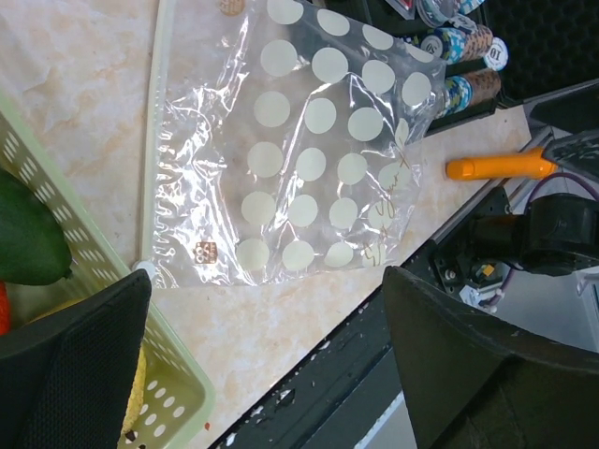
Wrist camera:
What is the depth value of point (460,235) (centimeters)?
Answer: I'd say 54.3 cm.
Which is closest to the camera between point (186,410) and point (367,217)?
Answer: Point (186,410) sits closer.
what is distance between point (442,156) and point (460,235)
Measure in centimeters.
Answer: I'd say 10.5 cm.
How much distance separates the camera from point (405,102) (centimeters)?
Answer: I'd estimate 35.9 cm.
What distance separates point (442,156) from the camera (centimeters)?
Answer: Close to 54.2 cm.
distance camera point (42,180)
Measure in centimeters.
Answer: It's about 20.5 cm away.
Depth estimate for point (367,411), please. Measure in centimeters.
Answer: It's roughly 43.7 cm from the lens.
